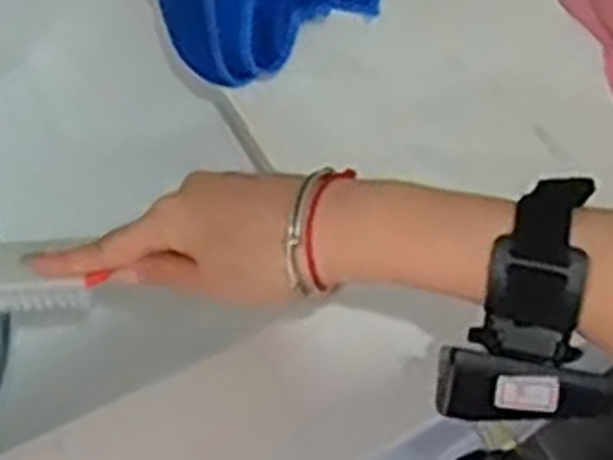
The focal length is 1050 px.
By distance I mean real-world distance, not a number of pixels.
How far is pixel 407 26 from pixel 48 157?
0.850ft

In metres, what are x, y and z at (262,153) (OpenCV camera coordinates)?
(-0.025, -0.043, 0.588)

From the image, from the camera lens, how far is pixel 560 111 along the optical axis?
2.017 ft

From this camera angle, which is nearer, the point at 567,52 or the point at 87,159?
the point at 567,52

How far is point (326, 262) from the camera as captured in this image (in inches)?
17.52

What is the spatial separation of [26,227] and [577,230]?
0.410m

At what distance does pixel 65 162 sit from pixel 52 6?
4.21 inches

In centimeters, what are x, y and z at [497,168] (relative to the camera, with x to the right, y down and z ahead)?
(10.7, -3.5, 59.9)

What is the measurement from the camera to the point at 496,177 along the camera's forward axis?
23.53 inches

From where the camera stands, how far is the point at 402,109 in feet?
2.007

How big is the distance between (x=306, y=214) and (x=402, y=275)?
0.047 metres

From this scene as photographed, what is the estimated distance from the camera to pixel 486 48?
62.8 cm

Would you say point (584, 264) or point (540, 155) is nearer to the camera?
point (584, 264)

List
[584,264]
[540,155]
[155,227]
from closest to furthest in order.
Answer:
1. [584,264]
2. [155,227]
3. [540,155]

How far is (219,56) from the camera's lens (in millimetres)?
584

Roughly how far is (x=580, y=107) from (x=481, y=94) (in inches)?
2.32

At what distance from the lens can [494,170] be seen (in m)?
0.598

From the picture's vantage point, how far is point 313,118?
60.1cm

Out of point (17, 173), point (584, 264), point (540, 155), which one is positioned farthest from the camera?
point (17, 173)

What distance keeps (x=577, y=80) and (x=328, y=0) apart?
0.155m

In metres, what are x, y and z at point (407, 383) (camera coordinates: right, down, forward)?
(0.050, 0.076, 0.536)

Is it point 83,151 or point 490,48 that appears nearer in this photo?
point 490,48

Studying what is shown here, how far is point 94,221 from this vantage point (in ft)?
2.360
